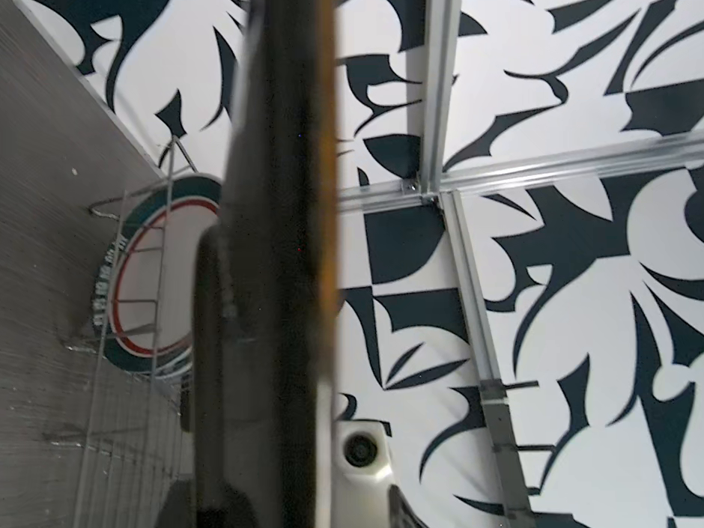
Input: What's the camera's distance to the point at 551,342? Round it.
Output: 0.86 m
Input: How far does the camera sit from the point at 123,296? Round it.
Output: 0.48 m
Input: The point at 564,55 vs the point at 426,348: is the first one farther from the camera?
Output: no
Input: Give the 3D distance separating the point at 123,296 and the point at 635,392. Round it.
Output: 0.71 m
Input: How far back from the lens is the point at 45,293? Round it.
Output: 0.42 m
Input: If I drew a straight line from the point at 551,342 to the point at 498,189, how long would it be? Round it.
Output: 0.25 m
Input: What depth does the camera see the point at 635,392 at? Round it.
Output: 0.83 m
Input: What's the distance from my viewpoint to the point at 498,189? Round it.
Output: 0.94 m
